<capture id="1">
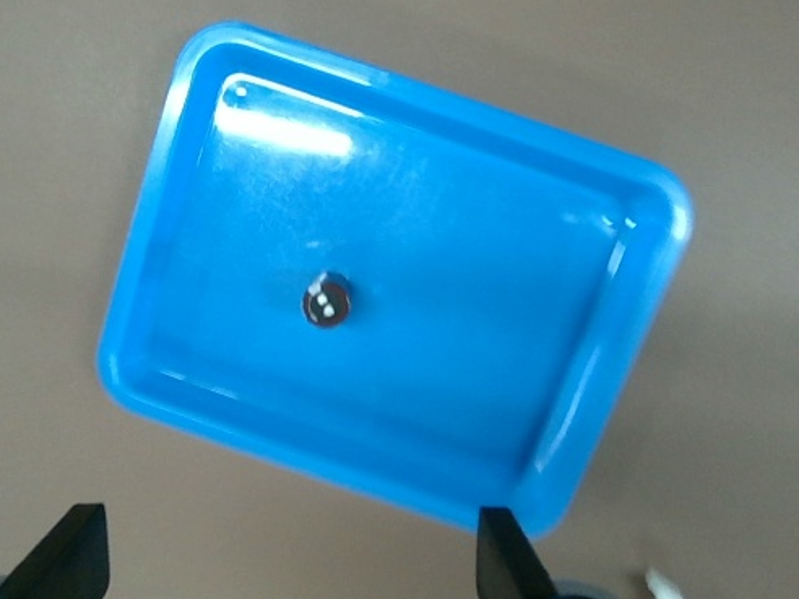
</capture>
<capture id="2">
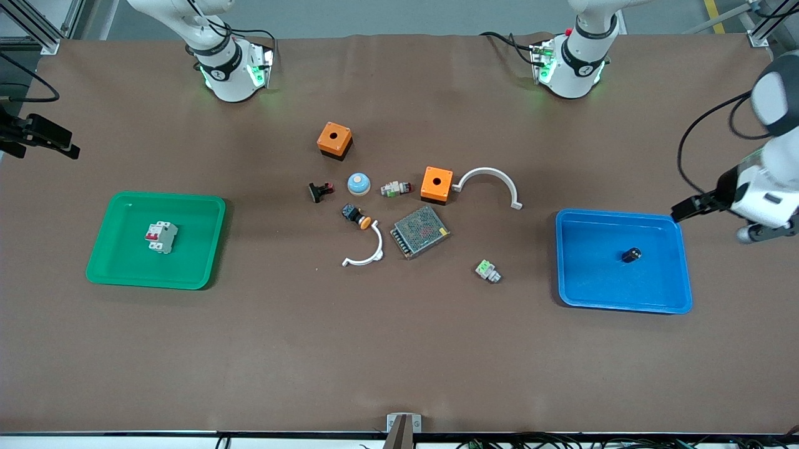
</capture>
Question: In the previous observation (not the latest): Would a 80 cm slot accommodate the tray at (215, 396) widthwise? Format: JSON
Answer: {"answer": true}

